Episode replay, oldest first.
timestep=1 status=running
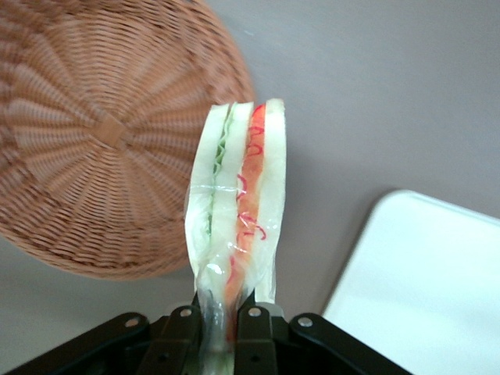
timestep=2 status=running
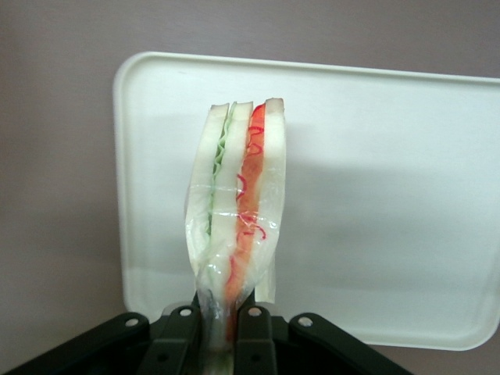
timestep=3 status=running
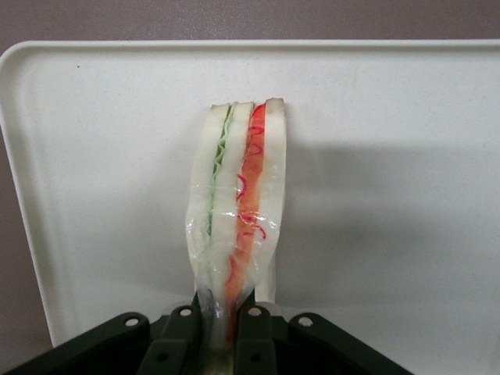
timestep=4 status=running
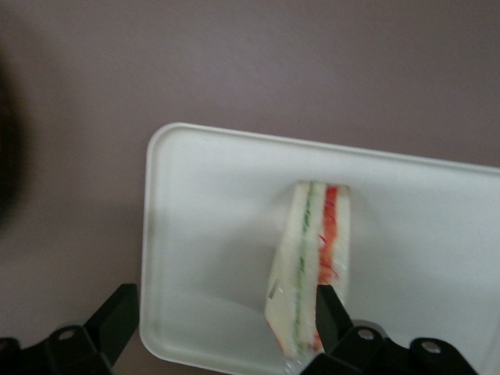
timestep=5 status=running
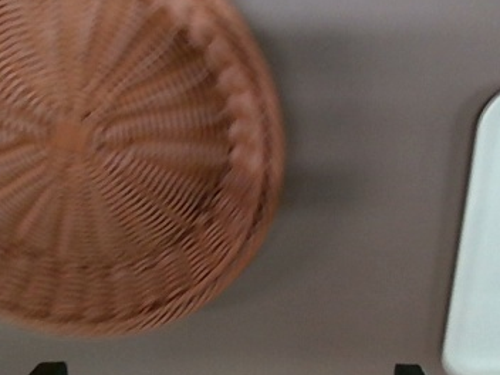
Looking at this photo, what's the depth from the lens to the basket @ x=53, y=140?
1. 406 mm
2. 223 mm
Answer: 1
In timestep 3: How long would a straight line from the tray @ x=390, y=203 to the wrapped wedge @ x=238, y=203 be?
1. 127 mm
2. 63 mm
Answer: 1
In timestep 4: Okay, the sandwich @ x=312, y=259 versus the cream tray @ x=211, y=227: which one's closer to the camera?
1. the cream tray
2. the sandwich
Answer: 2
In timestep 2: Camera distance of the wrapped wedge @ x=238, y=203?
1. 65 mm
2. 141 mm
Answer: 2
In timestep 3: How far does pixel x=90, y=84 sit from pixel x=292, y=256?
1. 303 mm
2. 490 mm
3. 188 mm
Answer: 3
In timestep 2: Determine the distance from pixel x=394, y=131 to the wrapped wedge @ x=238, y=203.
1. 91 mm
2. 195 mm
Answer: 2
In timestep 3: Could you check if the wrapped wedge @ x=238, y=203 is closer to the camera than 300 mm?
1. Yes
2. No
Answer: 1
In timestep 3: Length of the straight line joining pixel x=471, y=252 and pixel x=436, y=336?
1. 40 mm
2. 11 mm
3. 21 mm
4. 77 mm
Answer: 4
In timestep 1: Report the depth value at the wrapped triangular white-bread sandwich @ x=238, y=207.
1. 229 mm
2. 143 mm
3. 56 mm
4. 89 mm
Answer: 2
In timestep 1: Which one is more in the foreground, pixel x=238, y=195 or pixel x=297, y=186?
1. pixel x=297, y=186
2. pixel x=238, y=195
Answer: 2
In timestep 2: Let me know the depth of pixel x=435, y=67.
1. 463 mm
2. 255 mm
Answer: 2
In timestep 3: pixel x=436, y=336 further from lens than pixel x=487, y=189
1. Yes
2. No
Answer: 1
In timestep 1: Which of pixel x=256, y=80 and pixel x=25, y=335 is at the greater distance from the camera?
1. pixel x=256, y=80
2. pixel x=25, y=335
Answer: 2
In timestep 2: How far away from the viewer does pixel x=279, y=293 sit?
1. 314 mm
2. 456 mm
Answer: 1
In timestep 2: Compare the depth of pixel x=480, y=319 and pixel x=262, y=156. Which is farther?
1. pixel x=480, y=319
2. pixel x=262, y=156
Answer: 1
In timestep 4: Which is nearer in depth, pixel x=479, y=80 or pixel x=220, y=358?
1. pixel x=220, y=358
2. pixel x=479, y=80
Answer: 2
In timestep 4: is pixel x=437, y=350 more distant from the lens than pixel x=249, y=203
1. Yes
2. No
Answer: 2
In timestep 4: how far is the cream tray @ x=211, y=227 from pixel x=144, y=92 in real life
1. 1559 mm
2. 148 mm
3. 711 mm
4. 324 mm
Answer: 2
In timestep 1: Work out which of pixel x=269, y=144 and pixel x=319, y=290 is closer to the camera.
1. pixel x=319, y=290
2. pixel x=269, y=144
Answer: 2
